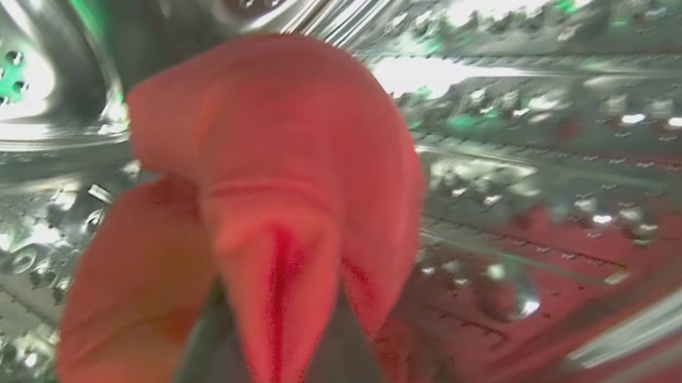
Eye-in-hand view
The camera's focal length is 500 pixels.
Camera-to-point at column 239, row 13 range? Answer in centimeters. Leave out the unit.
32.7

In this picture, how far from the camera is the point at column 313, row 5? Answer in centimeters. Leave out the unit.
33.7

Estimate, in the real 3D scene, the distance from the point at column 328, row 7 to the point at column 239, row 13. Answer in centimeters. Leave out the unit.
6.0

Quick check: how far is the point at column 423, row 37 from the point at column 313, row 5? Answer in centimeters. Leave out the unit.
7.8

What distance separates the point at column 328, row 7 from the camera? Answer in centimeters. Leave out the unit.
33.6

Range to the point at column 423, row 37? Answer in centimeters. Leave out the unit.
31.9

